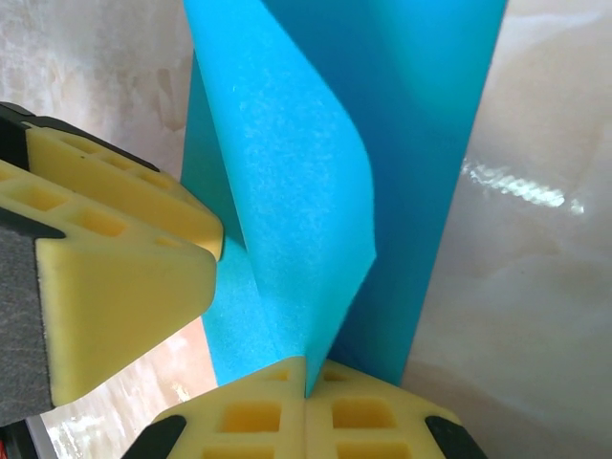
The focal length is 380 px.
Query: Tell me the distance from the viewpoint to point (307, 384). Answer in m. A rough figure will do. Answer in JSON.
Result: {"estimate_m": 0.07}
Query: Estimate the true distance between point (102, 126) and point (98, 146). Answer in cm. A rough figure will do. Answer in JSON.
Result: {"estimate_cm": 7}
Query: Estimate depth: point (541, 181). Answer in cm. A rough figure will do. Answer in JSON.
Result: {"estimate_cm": 6}
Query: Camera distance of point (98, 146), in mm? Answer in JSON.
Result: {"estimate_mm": 117}
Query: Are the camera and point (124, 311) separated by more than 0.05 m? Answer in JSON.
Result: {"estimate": true}
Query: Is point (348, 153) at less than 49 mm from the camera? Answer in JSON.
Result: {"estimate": false}
